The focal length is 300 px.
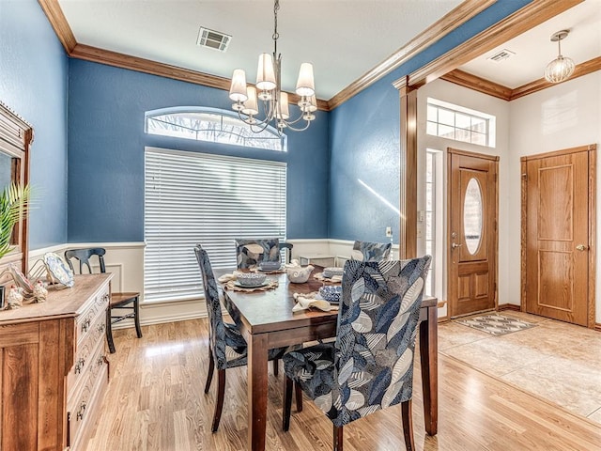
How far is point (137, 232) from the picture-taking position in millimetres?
3498

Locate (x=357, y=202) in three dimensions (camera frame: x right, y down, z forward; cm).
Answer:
(76, -31, 404)

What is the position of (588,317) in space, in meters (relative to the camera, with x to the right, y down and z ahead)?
(3.37, 1.07, 3.56)

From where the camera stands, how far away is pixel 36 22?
235cm

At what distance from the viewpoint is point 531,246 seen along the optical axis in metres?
4.16

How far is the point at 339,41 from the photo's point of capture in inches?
121

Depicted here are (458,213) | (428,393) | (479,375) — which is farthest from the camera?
(458,213)

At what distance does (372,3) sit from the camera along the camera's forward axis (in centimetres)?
253

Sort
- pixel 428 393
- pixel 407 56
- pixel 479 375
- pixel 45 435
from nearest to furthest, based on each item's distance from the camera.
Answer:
pixel 45 435 < pixel 428 393 < pixel 479 375 < pixel 407 56

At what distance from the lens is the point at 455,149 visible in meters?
3.86

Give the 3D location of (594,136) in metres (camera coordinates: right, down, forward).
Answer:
(3.42, -1.03, 3.53)

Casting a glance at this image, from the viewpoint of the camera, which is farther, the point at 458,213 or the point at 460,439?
the point at 458,213

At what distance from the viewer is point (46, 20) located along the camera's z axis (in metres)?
2.57

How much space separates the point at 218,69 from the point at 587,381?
462cm

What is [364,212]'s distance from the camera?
390cm

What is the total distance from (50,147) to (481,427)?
389 cm

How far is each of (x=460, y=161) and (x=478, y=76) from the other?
3.60 ft

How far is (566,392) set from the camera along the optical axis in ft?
7.21

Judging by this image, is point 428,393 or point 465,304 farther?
point 465,304

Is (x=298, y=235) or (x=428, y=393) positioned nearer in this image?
(x=428, y=393)

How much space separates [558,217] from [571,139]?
0.96 metres

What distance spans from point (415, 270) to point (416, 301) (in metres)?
0.16

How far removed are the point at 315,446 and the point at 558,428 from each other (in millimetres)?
1444
